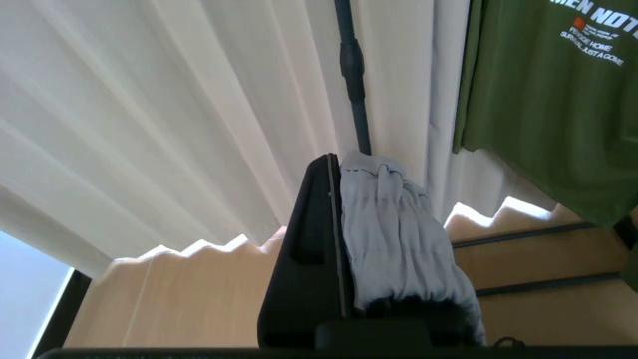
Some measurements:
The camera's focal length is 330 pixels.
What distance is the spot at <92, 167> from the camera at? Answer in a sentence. From where the picture was taken, the spot at <92, 167> is about 92.1 centimeters away.
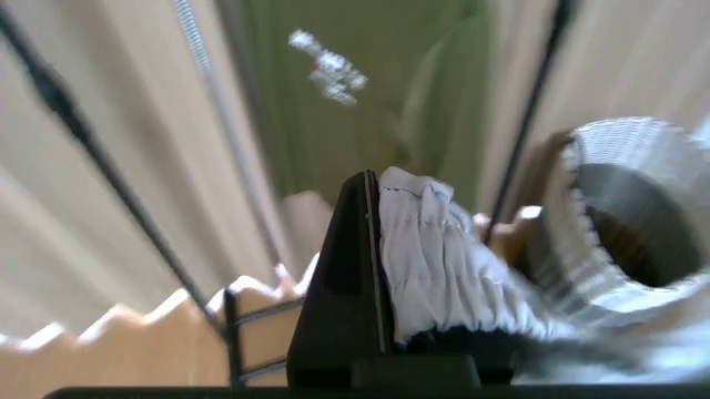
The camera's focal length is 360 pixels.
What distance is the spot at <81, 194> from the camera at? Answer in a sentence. From where the picture was taken, the spot at <81, 194> is about 80.8 centimeters away.
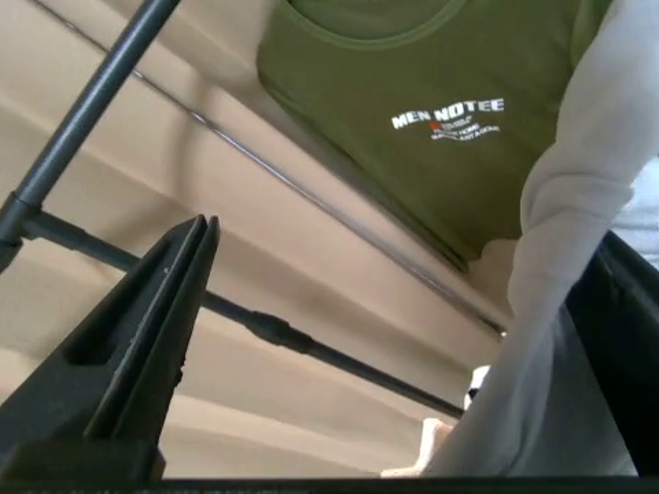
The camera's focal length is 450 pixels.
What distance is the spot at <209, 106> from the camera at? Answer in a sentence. From where the picture was taken, the spot at <209, 106> is about 60.7 centimeters away.
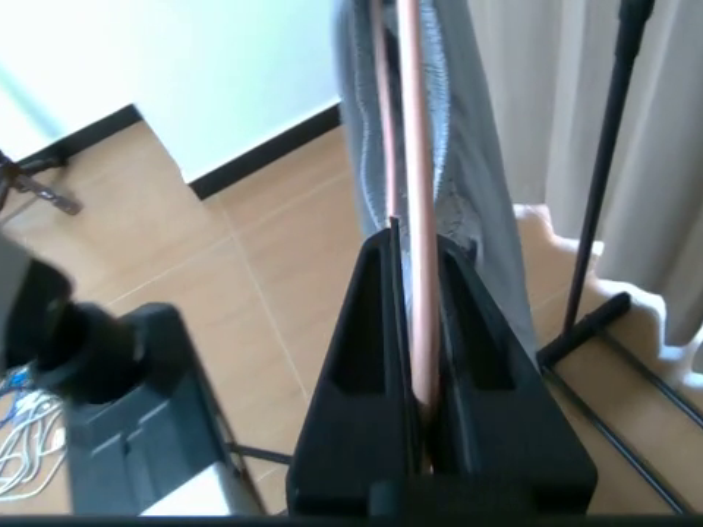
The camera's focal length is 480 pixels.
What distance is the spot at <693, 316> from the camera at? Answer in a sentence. From where the picture was taken, the spot at <693, 316> is about 96.0 centimeters away.
